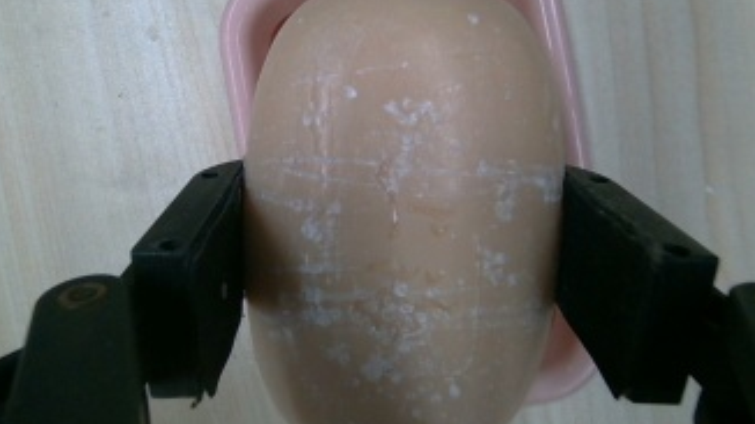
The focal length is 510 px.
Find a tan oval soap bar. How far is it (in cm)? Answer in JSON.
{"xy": [404, 161], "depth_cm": 7.3}
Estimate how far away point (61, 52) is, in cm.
15.8
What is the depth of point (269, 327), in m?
0.081
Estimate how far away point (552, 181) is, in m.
0.081
